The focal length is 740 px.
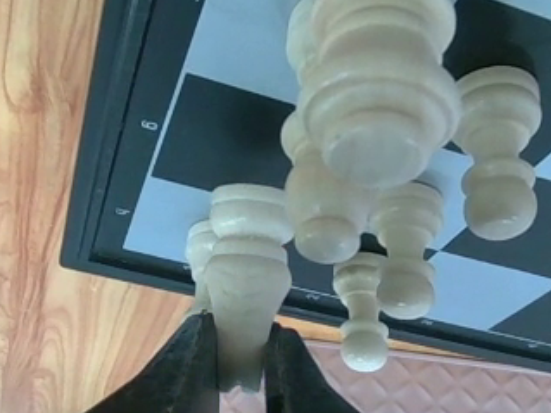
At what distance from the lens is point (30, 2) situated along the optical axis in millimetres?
150

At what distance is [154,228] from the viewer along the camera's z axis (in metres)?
0.183

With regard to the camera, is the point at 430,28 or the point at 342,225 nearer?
the point at 430,28

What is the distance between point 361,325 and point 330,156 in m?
0.108

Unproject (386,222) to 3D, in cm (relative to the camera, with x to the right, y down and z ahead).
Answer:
(2.3, 0.3, 15.4)

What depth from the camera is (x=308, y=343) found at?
28.0 centimetres

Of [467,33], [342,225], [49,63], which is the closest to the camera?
[342,225]

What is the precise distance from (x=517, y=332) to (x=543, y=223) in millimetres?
61

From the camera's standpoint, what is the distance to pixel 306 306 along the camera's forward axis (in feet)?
0.686

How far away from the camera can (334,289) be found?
0.658ft

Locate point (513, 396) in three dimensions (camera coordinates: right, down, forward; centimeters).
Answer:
(9.2, 7.3, 28.2)

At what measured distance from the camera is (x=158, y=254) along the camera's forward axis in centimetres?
19.3

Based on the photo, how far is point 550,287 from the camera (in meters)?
0.190

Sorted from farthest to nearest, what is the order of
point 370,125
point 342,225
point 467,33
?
1. point 467,33
2. point 342,225
3. point 370,125

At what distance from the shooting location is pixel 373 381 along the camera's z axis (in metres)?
0.277

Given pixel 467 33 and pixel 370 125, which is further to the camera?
pixel 467 33

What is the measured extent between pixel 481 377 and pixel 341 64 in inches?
9.43

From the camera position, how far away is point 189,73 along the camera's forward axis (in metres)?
0.134

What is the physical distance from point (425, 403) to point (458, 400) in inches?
0.52

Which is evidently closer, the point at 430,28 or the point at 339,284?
the point at 430,28

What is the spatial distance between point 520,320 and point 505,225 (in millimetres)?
101

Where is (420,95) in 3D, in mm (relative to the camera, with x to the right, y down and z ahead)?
(14, -10, 70)

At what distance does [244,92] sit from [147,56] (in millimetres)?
19
